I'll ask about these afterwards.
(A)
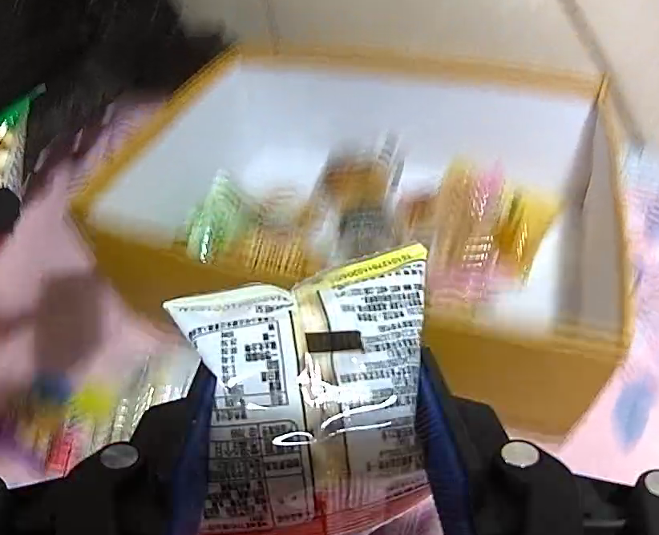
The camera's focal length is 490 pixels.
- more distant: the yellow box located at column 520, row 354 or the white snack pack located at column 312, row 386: yellow box
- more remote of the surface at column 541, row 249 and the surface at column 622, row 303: surface at column 541, row 249
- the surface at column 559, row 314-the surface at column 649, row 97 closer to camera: surface at column 559, row 314
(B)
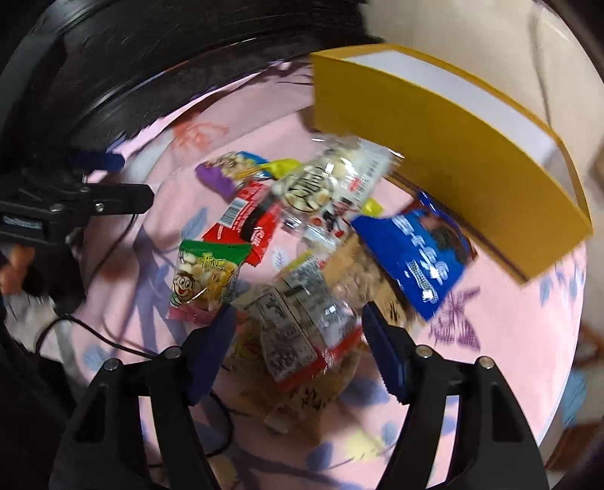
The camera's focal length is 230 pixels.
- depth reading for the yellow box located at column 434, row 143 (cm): 16.5
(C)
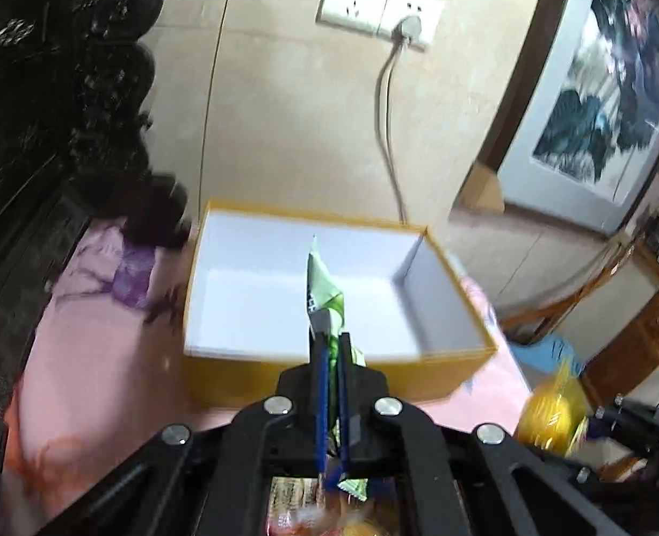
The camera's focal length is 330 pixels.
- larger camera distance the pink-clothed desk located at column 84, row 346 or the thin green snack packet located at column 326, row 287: pink-clothed desk
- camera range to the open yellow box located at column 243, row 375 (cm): 26.5
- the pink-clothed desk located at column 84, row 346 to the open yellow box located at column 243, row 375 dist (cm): 23.0
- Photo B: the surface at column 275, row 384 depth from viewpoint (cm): 12.3
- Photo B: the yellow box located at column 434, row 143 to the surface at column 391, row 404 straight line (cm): 21.8
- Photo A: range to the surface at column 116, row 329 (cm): 36.7
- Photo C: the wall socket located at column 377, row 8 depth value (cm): 35.4
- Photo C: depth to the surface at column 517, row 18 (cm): 37.0
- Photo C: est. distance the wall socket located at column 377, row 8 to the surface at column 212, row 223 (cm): 38.2
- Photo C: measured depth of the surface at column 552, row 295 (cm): 94.9
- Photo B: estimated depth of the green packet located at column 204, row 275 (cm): 17.8
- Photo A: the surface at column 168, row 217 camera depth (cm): 38.4
